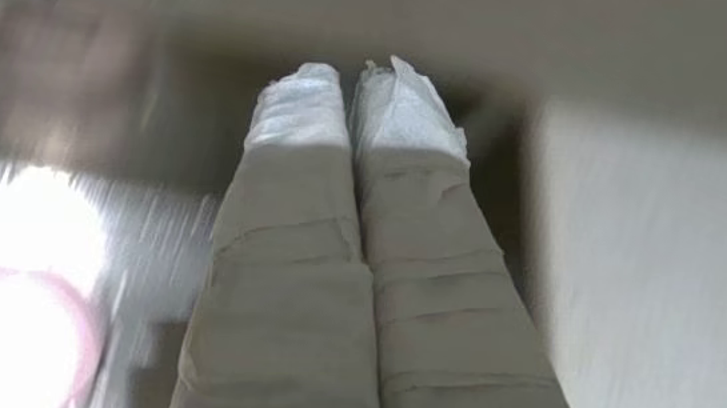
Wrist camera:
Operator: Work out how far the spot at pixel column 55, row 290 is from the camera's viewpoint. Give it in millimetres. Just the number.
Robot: 499
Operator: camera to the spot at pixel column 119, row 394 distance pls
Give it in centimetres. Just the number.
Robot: 50.0
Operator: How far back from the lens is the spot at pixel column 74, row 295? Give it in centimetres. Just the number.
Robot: 50.6
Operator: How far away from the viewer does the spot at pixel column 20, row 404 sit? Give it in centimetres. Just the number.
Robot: 47.9
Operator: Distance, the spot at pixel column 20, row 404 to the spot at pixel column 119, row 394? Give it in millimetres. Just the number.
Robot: 56
